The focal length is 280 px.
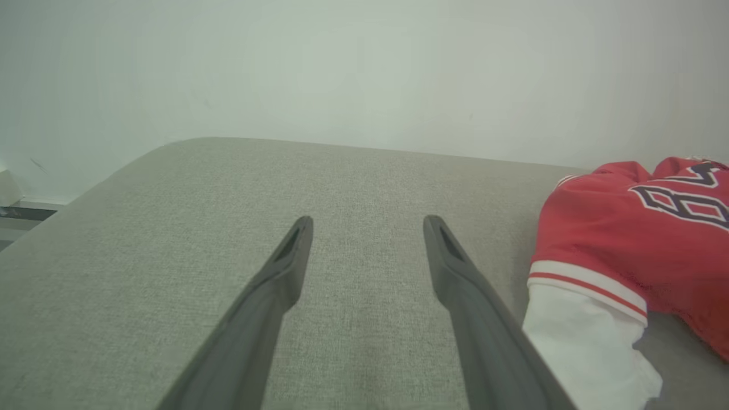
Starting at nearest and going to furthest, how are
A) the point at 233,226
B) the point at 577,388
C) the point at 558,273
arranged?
the point at 577,388, the point at 558,273, the point at 233,226

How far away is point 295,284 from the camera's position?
8.7 centimetres

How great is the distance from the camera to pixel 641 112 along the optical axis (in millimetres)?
601

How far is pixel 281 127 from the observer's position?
0.61m

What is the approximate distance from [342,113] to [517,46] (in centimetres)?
37.5

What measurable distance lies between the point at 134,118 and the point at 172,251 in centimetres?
55.3

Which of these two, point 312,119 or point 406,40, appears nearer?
point 406,40

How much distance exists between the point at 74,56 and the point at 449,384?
2.781 feet

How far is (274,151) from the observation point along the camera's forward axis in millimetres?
411

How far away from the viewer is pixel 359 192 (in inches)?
12.50

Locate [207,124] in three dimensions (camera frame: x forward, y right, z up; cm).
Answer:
(59.8, -34.9, 20.3)

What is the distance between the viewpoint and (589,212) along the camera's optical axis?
201 mm

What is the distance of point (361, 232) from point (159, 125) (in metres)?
0.60

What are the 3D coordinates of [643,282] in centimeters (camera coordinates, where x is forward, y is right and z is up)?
(17.9, 18.9, -4.5)

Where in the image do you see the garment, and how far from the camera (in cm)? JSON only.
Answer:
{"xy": [626, 239], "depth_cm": 17.9}

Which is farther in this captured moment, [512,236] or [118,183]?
[118,183]

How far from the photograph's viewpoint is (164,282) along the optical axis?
20.5 centimetres

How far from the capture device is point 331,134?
2.025ft
